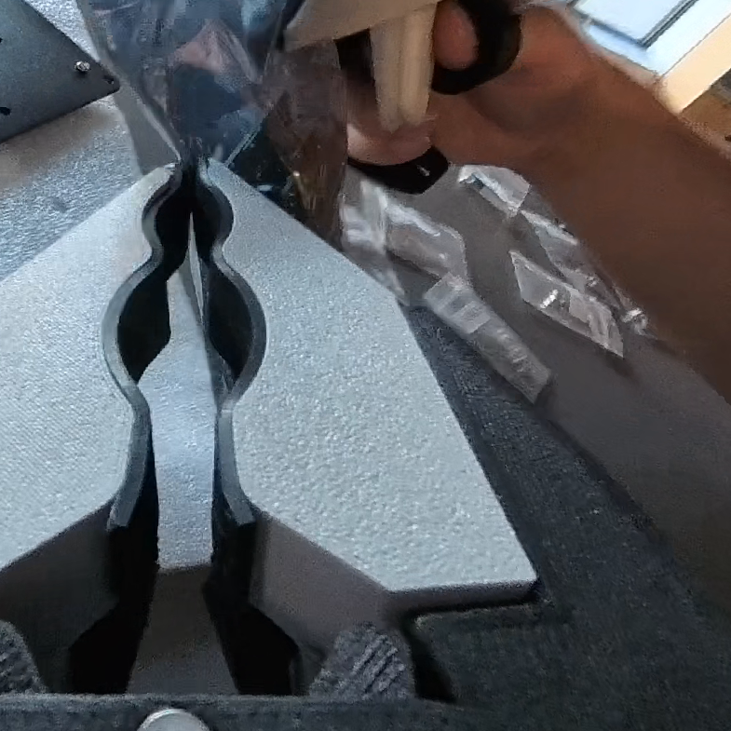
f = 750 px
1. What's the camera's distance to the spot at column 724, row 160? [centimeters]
35.0
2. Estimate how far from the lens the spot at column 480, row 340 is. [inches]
13.2
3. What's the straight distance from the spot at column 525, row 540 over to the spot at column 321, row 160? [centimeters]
12.7
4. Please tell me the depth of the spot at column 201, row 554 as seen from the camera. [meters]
0.186
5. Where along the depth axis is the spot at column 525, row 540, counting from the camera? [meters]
0.077
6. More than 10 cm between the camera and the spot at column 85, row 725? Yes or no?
no
